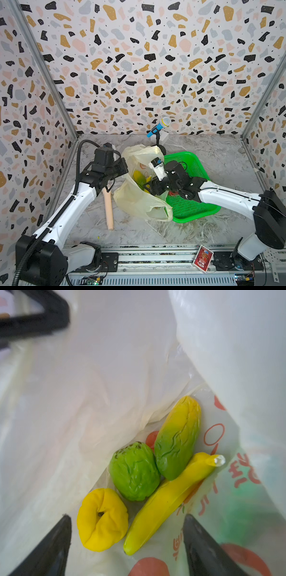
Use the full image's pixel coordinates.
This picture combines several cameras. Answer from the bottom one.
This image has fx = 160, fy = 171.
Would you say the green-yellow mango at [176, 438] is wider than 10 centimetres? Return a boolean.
false
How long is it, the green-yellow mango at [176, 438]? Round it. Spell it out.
eleven centimetres
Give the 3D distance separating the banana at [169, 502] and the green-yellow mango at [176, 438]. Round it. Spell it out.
eight centimetres
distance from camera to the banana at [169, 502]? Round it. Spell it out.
twenty centimetres
